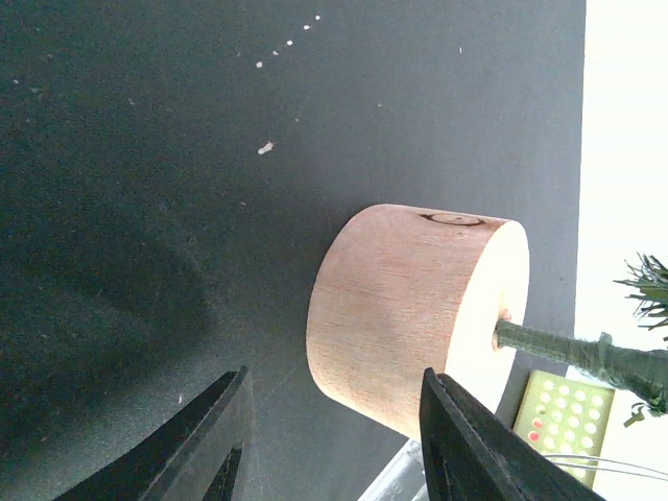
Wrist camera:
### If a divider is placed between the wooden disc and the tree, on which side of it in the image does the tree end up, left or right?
right

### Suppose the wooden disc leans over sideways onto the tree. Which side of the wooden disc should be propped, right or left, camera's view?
right

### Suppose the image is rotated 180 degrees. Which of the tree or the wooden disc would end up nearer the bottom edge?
the wooden disc

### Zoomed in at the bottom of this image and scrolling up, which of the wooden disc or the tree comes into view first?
the tree

